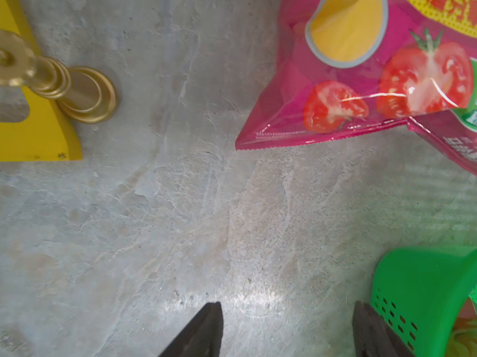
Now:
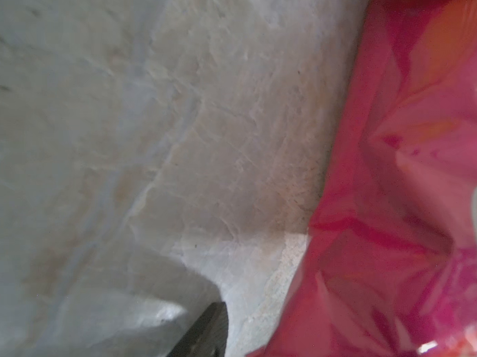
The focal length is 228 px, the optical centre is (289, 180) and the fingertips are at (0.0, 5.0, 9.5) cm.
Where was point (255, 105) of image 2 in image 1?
[227, 31]
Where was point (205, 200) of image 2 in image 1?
[213, 87]
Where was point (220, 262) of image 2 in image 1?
[230, 123]
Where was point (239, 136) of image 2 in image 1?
[222, 50]
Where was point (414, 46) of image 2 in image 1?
out of view
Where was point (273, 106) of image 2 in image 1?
[238, 28]
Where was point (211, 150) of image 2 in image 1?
[209, 60]
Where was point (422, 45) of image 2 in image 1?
out of view
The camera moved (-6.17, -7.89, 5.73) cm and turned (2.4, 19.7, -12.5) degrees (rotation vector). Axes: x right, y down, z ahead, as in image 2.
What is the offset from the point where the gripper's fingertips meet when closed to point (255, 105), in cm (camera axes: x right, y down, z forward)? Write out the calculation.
Same point in image 1: (227, 31)
Lens distortion: small, but non-square pixels can throw off triangulation
Depth by eye ~ 8.9 cm
Right of the camera ~ -1.3 cm
Down from the camera ~ -2.7 cm
Offset = (right, down, depth) - fingertips = (-1.3, -2.7, 8.9) - (0.0, 5.0, 9.5) = (-1.3, -7.7, -0.6) cm
Would closing now pinch that exact spot? no
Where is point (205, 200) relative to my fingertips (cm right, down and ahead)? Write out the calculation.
Same point in image 1: (213, 87)
Lens distortion: small, but non-square pixels can throw off triangulation
Depth by eye ~ 8.4 cm
Right of the camera = (x - centre x) * depth / focal length = (205 - 289) * 8.4 / 228 = -3.1 cm
Down from the camera = (y - centre y) * depth / focal length = (200 - 180) * 8.4 / 228 = 0.7 cm
Offset = (right, down, depth) - fingertips = (-3.1, 0.7, 8.4) - (0.0, 5.0, 9.5) = (-3.1, -4.3, -1.1) cm
Would closing now pinch that exact spot? no
